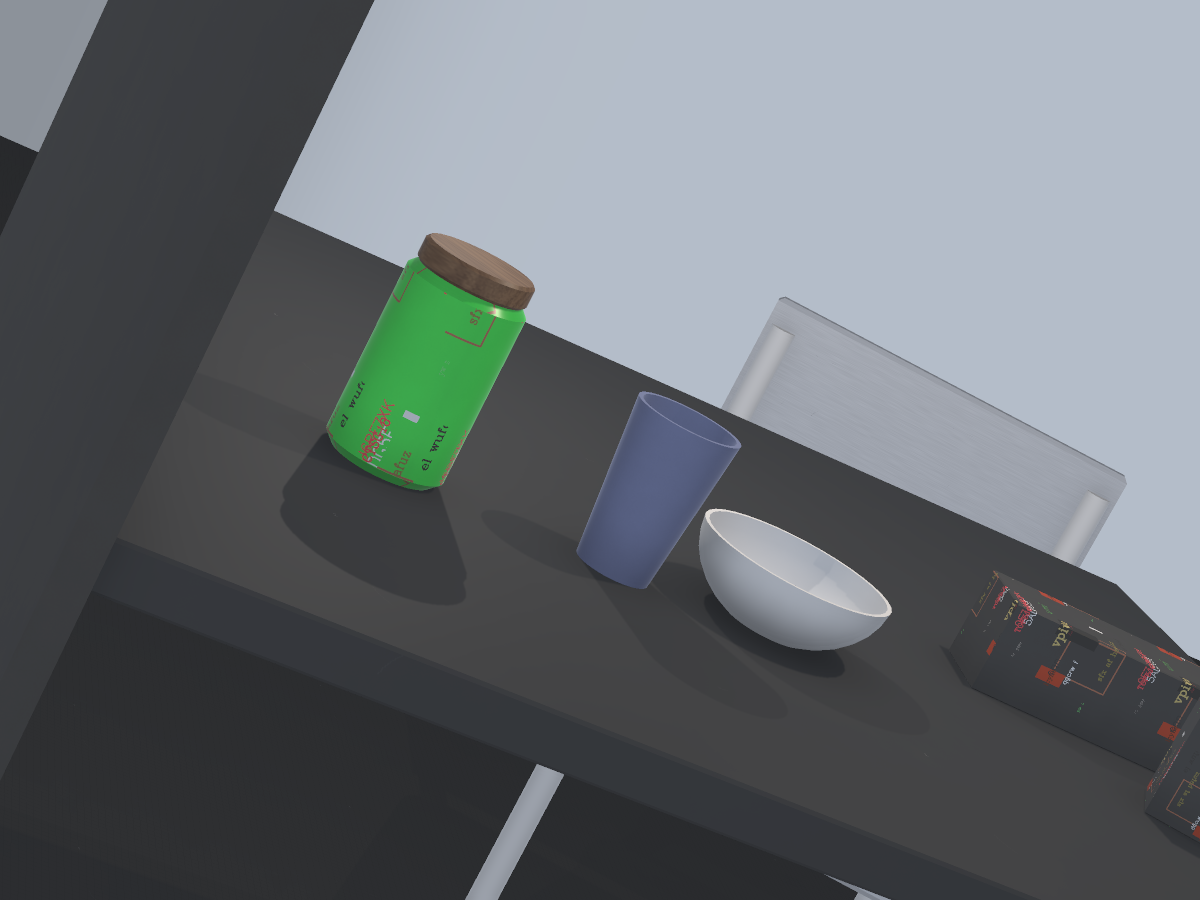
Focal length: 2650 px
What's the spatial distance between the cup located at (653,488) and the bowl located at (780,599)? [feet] Around 0.3ft.
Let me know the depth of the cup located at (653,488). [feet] Around 5.1ft.
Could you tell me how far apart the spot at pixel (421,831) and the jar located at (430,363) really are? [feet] Around 6.2ft.
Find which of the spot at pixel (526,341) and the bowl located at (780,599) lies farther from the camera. The spot at pixel (526,341).
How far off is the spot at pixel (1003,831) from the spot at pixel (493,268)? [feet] Around 1.4ft.
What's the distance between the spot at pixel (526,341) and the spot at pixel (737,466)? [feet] Around 0.7ft.
